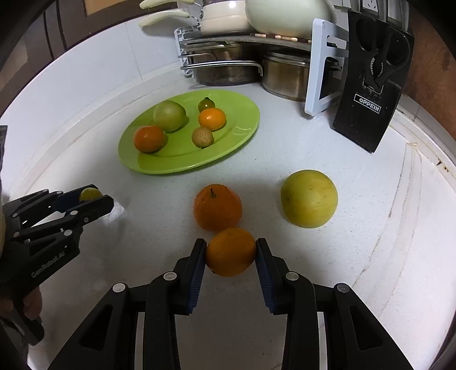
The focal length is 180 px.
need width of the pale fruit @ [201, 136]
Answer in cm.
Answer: 2.6
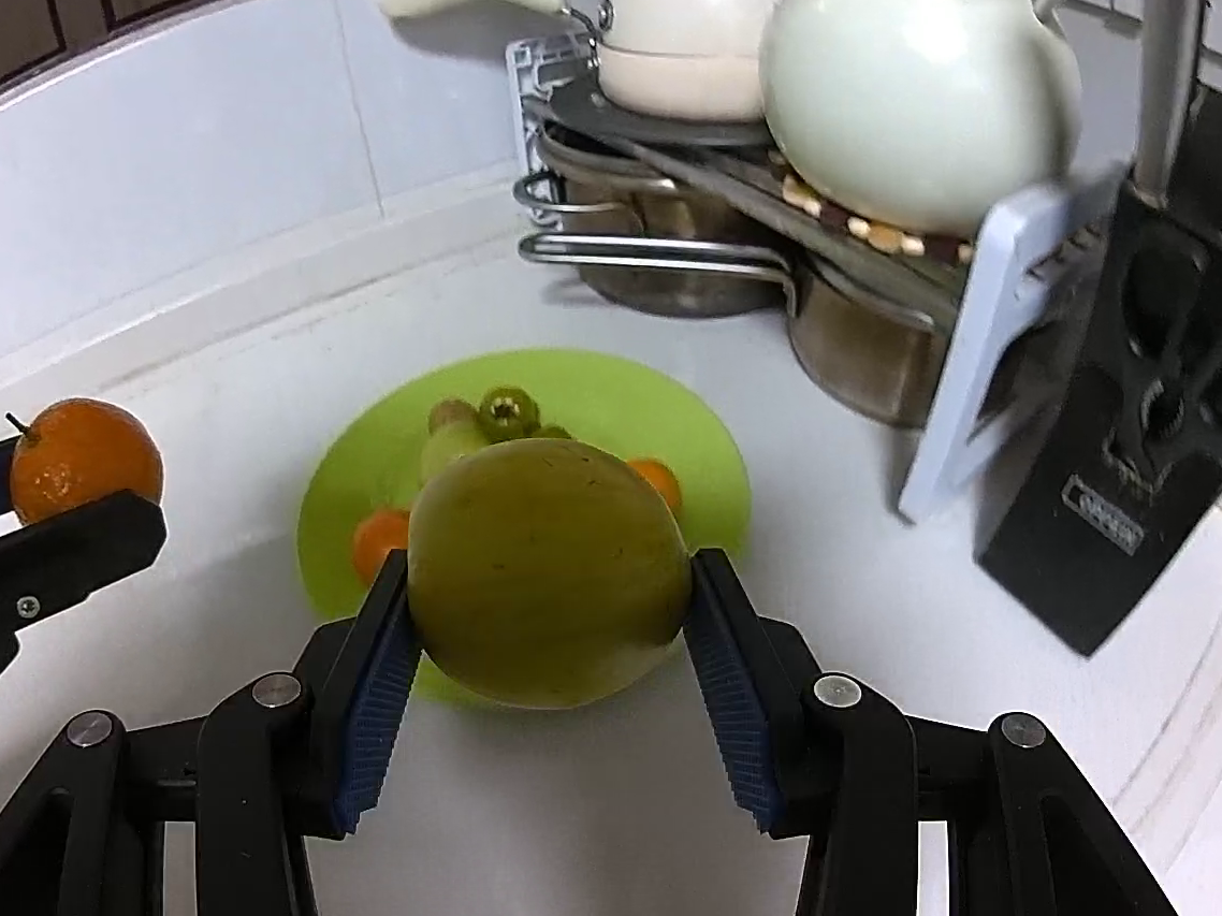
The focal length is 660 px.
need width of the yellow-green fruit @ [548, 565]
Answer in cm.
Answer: 4.5
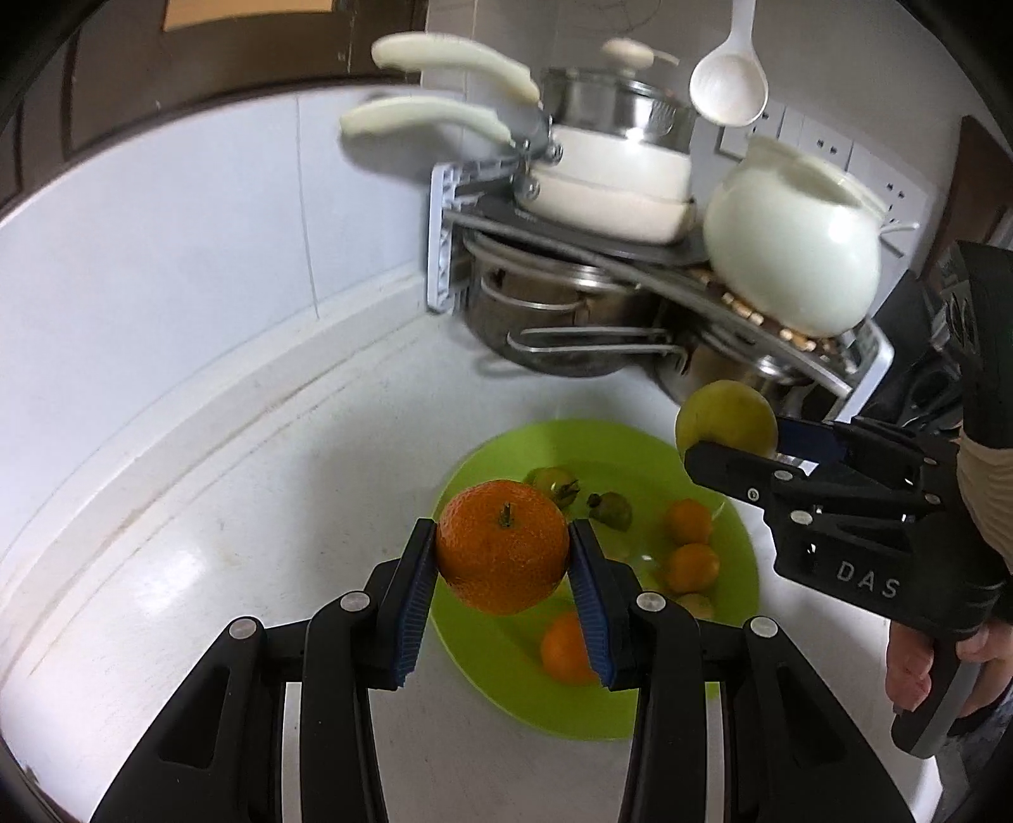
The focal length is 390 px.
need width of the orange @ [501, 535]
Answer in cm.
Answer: 3.7
